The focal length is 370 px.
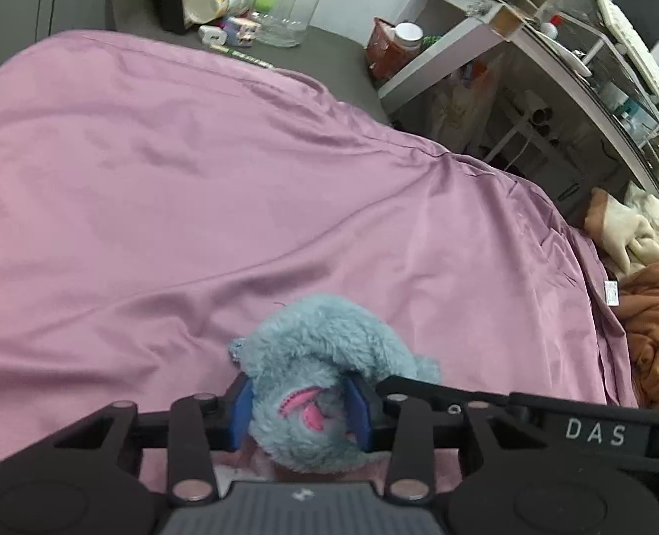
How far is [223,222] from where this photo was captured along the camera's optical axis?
9.41 inches

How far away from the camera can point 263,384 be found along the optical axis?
0.442 ft

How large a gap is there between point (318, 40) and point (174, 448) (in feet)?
2.66

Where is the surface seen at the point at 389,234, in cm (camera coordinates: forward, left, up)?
(30.4, -4.9, 2.7)

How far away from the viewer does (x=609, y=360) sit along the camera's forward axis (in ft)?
1.34

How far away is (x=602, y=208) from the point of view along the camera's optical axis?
0.52 metres

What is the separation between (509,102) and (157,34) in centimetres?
78.4

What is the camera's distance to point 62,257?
0.17 metres

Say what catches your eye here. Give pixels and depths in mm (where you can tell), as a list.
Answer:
- pink bedsheet (156,200): 223 mm
- water jug (285,1)
- fluffy grey-blue plush toy (326,360): 140 mm

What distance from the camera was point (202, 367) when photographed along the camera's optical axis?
18.1cm

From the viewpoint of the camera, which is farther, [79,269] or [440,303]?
[440,303]

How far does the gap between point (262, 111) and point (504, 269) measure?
283 millimetres

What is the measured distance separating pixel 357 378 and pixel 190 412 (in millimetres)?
65

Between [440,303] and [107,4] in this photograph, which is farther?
[107,4]

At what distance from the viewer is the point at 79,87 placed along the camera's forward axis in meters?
0.24

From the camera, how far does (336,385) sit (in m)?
0.14

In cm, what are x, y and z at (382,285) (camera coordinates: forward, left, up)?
(27.3, -3.9, -1.3)
